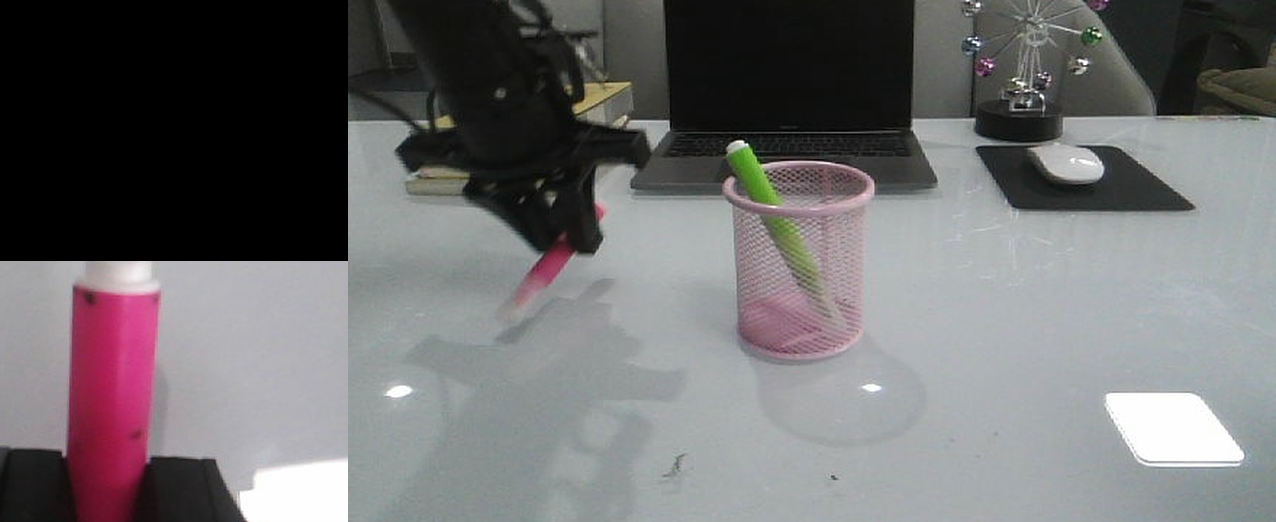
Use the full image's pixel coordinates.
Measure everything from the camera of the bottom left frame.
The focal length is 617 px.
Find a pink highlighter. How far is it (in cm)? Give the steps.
Position in the image: (113, 429)
Edge pixels: (69, 473), (141, 476)
Size in pixels = sqrt((141 - 69)^2 + (476 - 473)^2) = 72 px
Actual size: about 1.2 cm
Distance from the camera = focal length * actual size / size in pixels = 617 * 1.2 / 72 = 10.3 cm
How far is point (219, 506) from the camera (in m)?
0.099
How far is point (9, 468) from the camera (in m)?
0.108
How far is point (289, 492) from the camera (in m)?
0.166
